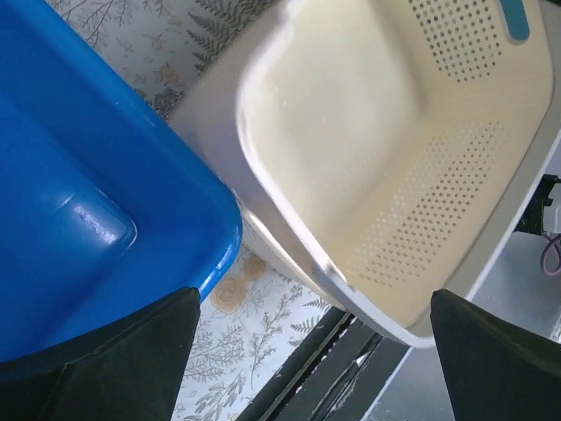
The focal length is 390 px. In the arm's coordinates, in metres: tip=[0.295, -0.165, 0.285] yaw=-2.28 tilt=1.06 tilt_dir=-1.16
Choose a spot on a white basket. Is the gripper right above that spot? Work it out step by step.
White basket: at (381, 134)
Where the gripper would land: (163, 274)
Error right in the image ≈ 0.285 m
Error up in the image ≈ 0.175 m
Image right, in the arm's axes = (cos(yaw), sin(yaw)) = (cos(-2.28), sin(-2.28)) = (-0.651, -0.759)
Image up, in the arm's axes = (-sin(yaw), cos(yaw)) = (0.759, -0.651)
Move = error right × image right + error up × image up = 0.285 × (-0.651, -0.759) + 0.175 × (0.759, -0.651) = (-0.053, -0.330) m
Goal = tip + move = (0.295, -0.165) + (-0.053, -0.330) = (0.242, -0.495) m
Length of the move = √((-0.053)² + (-0.330)²) = 0.334 m
Lined up (within 0.02 m)? 0.334 ≥ 0.02, so no
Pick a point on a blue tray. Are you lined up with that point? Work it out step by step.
Blue tray: at (116, 217)
Where the gripper would land: (163, 274)
Error right in the image ≈ -0.021 m
Error up in the image ≈ 0.049 m
Image right, in the arm's axes = (cos(yaw), sin(yaw)) = (cos(-2.28), sin(-2.28)) = (-0.651, -0.759)
Image up, in the arm's axes = (-sin(yaw), cos(yaw)) = (0.759, -0.651)
Move = error right × image right + error up × image up = -0.021 × (-0.651, -0.759) + 0.049 × (0.759, -0.651) = (0.051, -0.016) m
Goal = tip + move = (0.295, -0.165) + (0.051, -0.016) = (0.346, -0.181) m
Length of the move = √(0.051² + (-0.016)²) = 0.053 m
Lined up (within 0.02 m)? 0.053 ≥ 0.02, so no
